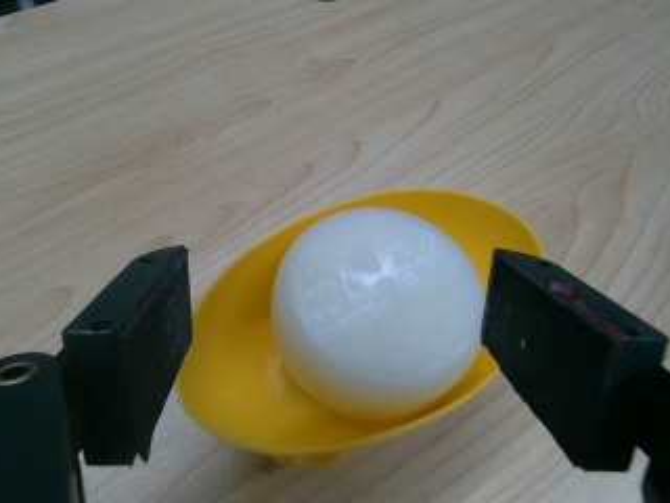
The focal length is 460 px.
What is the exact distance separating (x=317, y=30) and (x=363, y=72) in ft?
0.179

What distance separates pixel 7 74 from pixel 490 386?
32.5 centimetres

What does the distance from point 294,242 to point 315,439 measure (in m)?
0.064

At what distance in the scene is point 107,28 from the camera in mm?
302

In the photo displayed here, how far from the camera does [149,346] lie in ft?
0.243

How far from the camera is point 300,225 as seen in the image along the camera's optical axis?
0.157 m

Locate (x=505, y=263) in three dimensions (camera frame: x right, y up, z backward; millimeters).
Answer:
(34, -2, -94)

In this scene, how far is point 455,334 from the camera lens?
0.131 metres

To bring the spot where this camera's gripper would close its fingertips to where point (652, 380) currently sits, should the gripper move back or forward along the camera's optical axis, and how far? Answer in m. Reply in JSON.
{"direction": "back", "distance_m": 0.043}

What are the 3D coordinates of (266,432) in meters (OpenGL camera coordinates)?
(-0.020, -0.053, -0.132)

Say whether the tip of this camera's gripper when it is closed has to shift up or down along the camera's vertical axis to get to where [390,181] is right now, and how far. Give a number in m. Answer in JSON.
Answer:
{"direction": "up", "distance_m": 0.045}

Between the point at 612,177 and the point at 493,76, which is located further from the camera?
the point at 493,76

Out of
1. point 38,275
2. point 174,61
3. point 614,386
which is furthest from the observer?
point 174,61

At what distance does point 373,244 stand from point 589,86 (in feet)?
0.813

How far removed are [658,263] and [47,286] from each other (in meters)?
0.288

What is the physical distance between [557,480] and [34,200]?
26.2cm

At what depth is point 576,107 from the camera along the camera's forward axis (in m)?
0.295

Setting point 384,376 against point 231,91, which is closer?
point 384,376

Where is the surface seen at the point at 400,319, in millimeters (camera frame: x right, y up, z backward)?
(18, -19, -129)

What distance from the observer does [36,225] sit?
0.684 feet

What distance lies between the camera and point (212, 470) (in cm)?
16.1

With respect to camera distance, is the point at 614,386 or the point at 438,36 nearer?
the point at 614,386

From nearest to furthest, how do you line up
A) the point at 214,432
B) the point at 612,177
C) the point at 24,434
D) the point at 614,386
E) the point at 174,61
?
the point at 24,434, the point at 614,386, the point at 214,432, the point at 612,177, the point at 174,61

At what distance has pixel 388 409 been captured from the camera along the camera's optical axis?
5.06 inches

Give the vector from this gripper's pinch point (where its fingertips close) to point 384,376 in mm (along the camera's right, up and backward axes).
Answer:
(14, -26, -11)

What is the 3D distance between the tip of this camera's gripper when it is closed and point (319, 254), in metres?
0.027

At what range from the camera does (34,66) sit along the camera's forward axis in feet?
0.895
